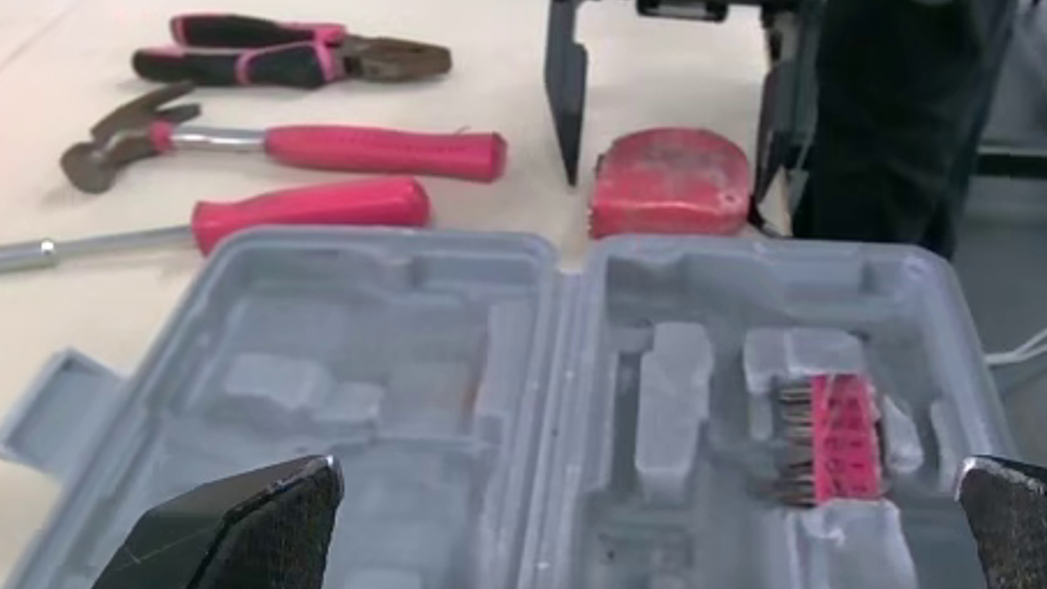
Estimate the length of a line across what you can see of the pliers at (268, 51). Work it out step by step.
True size: about 14.8 cm
Edges: (154, 48), (449, 57)
Size in pixels = sqrt((449 - 154)^2 + (57 - 48)^2) = 295 px
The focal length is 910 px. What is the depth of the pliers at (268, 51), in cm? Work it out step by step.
Depth = focal length * true size / size in pixels = 910 * 14.8 / 295 = 45.7 cm
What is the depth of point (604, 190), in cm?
33.7
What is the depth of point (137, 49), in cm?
47.0
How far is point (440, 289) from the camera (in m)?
0.309
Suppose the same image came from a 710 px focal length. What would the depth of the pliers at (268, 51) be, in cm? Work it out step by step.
Depth = focal length * true size / size in pixels = 710 * 14.8 / 295 = 35.6 cm
